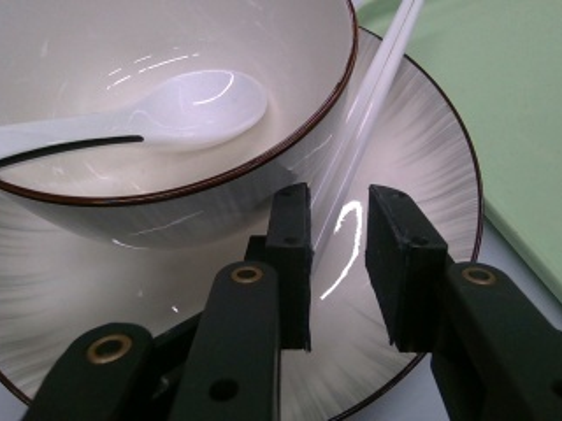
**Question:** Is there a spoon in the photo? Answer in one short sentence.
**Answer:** Yes, there is a spoon in the photo.

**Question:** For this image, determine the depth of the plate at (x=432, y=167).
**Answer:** 14.8 centimetres

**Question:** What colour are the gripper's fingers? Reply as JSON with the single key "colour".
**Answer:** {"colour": "black"}

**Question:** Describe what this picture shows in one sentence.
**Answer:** A black two-fingered gripper is positioned over a pale dish with a dark rim, which holds a bowl with a spoon in it and a pair of white chopsticks, beside a light green surface.

